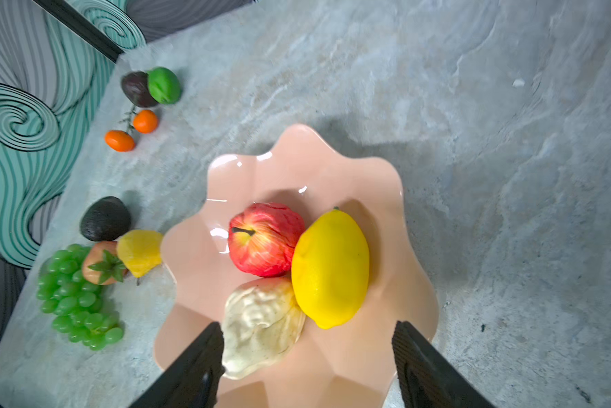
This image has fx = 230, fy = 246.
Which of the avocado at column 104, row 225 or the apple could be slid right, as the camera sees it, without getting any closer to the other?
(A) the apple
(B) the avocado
(A)

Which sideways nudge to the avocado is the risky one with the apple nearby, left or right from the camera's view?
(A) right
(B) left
(A)

